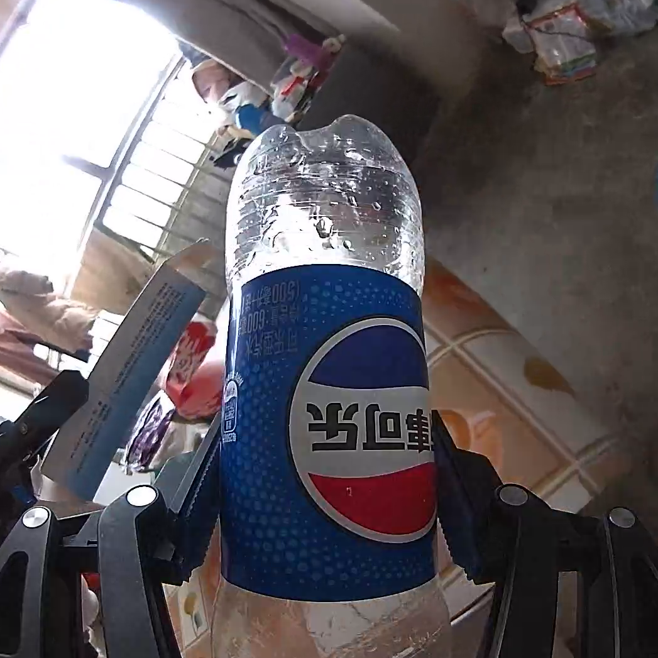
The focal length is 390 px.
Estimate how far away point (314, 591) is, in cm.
7.3
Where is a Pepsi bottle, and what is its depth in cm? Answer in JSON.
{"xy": [305, 479], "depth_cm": 8.3}
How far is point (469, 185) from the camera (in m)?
0.92
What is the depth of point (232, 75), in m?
1.34
